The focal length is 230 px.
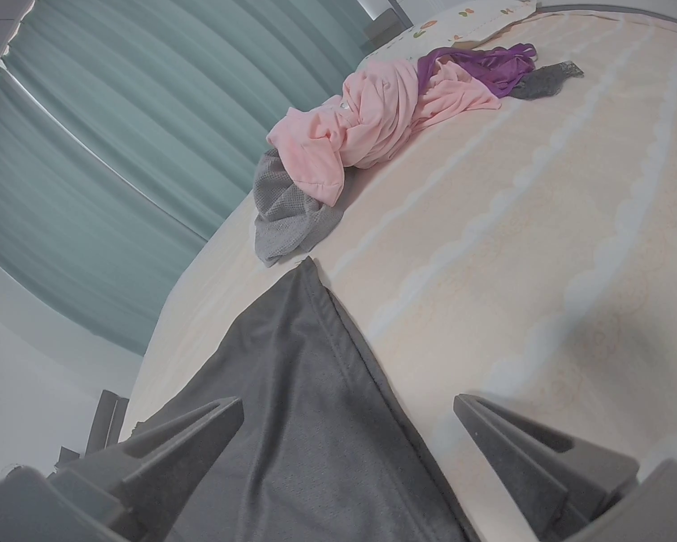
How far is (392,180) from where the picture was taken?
0.796ft

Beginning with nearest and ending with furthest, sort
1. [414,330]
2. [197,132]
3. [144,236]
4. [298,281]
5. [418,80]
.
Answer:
[414,330] < [298,281] < [418,80] < [197,132] < [144,236]

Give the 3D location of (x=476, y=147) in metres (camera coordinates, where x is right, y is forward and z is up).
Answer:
(0.128, 0.184, 0.117)

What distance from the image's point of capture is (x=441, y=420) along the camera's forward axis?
9.0cm

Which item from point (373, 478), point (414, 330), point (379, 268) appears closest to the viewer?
point (373, 478)

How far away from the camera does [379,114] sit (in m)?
0.228

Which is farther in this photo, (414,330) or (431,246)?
(431,246)

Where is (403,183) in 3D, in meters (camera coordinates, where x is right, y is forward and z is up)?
(0.066, 0.225, 0.089)

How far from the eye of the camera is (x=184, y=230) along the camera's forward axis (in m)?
1.382

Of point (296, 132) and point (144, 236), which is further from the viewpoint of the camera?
point (144, 236)

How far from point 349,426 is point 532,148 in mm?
237

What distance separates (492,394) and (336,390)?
0.277ft

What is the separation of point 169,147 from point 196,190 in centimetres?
31.4

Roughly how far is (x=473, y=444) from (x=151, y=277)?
2.043m

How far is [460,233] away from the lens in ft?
0.477

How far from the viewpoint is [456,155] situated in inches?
7.72

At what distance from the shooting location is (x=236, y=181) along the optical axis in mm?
1325

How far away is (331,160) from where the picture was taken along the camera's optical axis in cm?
23.7

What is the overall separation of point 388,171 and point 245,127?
1.305 meters

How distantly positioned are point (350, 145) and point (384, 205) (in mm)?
80

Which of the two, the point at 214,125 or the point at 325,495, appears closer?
the point at 325,495

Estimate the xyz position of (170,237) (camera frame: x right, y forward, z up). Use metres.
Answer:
(-1.146, 1.375, 0.241)

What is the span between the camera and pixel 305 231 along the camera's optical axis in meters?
0.255
